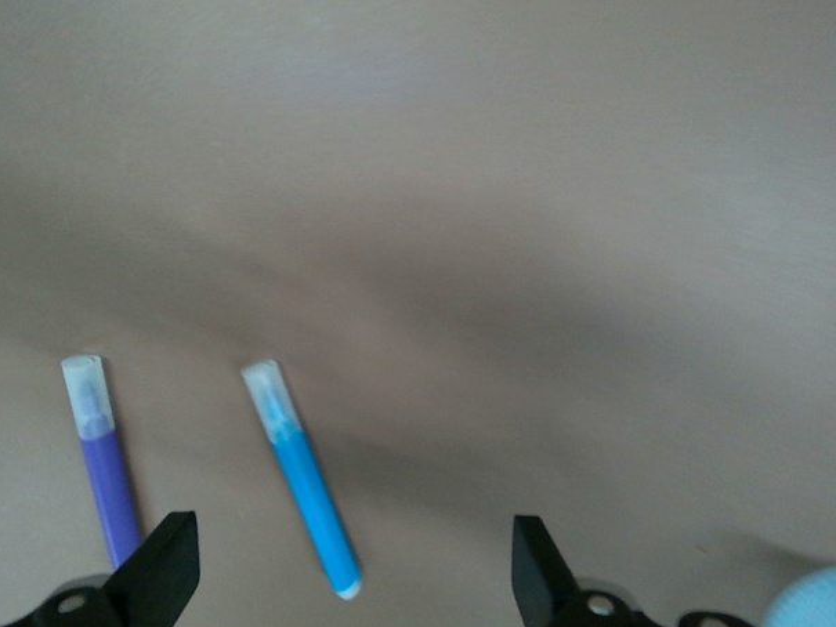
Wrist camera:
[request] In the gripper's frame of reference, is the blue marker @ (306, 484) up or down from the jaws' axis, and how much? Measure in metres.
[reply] It's 0.020 metres down.
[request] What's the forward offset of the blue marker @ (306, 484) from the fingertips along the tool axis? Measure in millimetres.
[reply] 84 millimetres forward.
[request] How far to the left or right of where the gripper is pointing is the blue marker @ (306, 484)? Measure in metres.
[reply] Probably 0.031 metres to the left.
